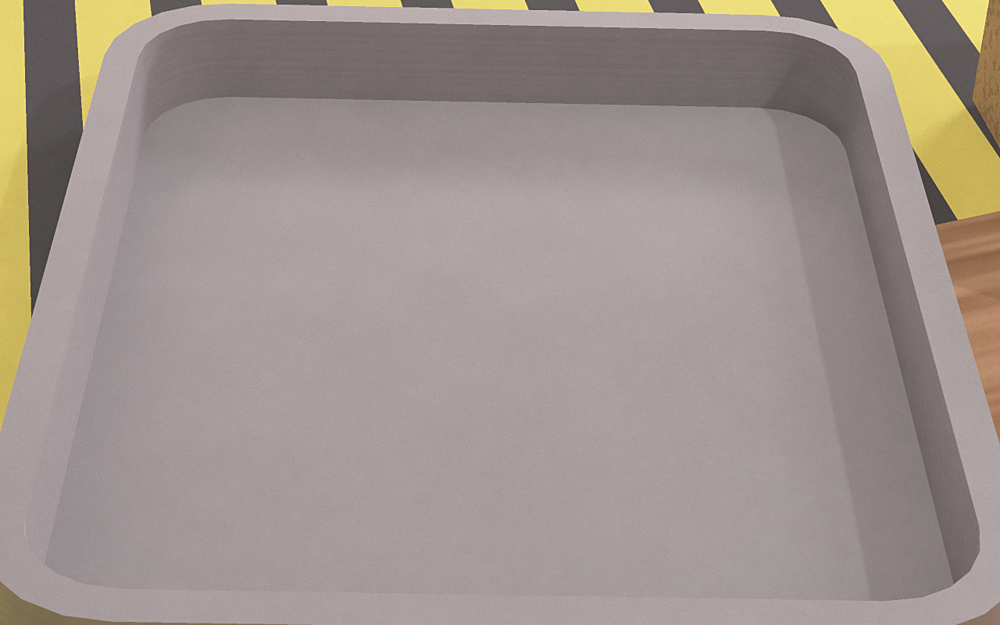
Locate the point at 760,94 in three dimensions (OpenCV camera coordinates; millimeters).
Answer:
(60, -50, 523)

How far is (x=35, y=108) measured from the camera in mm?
522

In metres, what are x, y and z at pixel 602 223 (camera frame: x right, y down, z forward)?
(0.022, -0.019, 0.484)

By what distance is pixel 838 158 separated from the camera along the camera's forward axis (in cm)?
50.8

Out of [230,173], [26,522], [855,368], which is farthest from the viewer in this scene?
[230,173]

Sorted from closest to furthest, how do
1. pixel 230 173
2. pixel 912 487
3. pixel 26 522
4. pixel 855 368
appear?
pixel 26 522 < pixel 912 487 < pixel 855 368 < pixel 230 173

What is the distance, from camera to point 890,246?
1.498 feet

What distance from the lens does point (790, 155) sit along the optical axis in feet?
1.667

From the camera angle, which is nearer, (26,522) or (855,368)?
(26,522)

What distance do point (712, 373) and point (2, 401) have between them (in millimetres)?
136

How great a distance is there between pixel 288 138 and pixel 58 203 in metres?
0.053

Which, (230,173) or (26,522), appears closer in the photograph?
(26,522)

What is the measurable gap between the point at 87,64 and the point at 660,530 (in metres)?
0.210

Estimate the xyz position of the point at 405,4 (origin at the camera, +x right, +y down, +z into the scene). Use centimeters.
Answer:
(-2.3, -7.7, 56.8)

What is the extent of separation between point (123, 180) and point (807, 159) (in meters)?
0.151

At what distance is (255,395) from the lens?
432mm

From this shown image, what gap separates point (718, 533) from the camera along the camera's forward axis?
403 mm

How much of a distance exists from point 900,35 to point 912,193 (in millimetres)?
113

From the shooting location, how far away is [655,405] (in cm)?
43.3

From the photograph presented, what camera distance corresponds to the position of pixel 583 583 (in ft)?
1.285

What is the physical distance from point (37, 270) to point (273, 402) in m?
0.070

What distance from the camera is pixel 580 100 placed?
1.718 ft

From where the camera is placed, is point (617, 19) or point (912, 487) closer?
point (912, 487)
